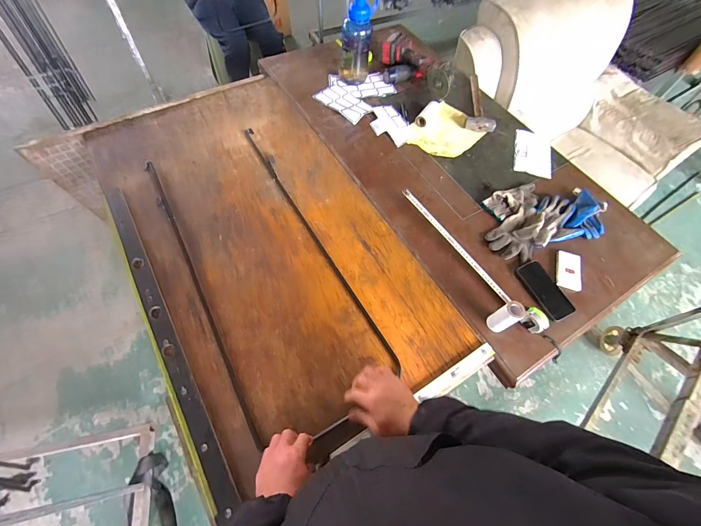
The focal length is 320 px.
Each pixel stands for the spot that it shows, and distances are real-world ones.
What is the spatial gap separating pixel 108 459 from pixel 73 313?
0.689 metres

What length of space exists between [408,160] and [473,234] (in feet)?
1.073

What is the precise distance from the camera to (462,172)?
1.013 meters

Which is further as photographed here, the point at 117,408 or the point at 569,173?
the point at 117,408

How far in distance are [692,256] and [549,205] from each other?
1.620m

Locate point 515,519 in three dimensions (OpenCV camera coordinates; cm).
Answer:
(12.0, 18.6, 23.3)

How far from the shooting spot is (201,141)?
1006 mm

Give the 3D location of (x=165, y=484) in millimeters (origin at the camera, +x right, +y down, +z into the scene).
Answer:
(-689, 826, 1192)

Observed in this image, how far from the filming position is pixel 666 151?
5.120 feet

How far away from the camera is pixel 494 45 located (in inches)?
49.20

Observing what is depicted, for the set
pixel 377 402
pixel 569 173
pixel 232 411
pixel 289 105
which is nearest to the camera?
pixel 377 402

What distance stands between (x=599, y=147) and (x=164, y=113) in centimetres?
199.4

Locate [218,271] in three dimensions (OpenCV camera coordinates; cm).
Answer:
(-33.4, 2.3, 80.7)

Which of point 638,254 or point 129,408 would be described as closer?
point 638,254

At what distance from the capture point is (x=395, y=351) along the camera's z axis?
0.733 meters

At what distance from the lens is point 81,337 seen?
1443mm

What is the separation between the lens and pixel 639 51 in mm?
1720

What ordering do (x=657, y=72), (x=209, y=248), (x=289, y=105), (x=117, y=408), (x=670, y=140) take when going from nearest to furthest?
(x=209, y=248)
(x=289, y=105)
(x=117, y=408)
(x=670, y=140)
(x=657, y=72)

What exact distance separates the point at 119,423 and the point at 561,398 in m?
1.894

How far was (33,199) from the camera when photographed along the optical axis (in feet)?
5.470

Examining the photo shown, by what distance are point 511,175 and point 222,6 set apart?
1668 mm

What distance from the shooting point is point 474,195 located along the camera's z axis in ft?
3.193

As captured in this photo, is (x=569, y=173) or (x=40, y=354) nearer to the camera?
(x=569, y=173)
